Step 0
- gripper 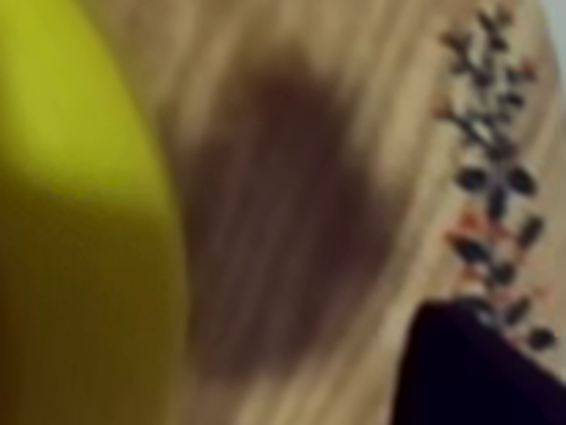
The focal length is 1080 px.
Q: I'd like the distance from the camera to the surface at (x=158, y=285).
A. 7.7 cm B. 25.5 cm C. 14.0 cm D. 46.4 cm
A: C
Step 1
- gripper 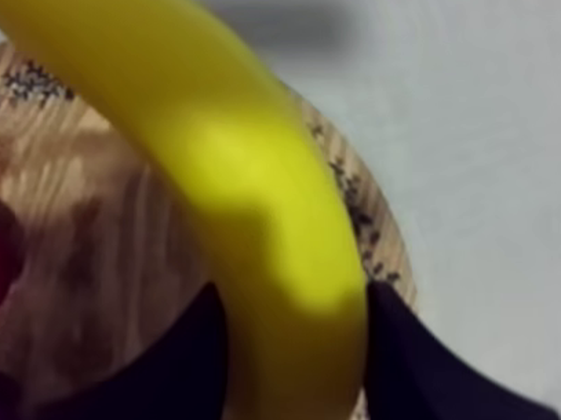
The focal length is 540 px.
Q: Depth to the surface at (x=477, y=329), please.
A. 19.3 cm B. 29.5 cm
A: B
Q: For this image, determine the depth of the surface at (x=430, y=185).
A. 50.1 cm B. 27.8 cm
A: B
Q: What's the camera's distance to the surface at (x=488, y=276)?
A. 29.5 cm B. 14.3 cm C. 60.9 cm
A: A
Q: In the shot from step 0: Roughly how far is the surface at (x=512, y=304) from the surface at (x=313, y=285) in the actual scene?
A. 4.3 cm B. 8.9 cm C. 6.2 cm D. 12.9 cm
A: A
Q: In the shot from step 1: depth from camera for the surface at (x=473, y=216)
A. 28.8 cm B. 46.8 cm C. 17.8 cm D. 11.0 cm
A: A
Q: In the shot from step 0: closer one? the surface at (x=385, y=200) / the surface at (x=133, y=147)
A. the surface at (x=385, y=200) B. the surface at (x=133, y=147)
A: B
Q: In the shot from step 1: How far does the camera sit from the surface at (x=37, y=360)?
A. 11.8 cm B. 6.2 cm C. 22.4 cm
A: C
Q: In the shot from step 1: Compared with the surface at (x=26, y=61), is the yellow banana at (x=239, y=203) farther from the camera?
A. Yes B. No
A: B
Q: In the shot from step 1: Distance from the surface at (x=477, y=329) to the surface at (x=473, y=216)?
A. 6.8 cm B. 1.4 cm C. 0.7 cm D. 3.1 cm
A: A
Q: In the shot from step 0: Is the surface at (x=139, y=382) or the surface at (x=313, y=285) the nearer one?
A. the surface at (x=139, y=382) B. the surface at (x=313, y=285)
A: A
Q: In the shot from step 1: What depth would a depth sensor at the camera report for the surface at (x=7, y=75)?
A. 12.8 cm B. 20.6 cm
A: B
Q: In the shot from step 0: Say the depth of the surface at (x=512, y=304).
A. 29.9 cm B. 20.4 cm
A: B
